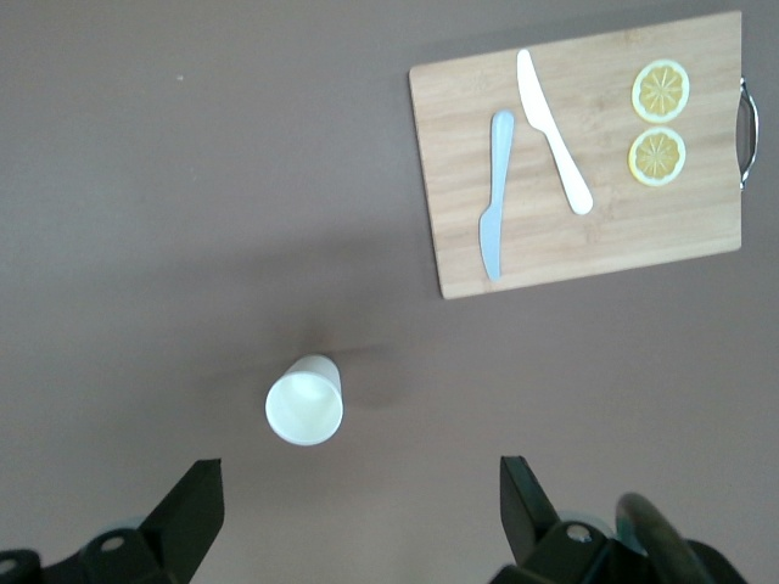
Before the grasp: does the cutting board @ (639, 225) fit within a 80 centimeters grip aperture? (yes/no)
yes
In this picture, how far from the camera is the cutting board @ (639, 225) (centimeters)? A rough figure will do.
The depth is 50 centimeters.
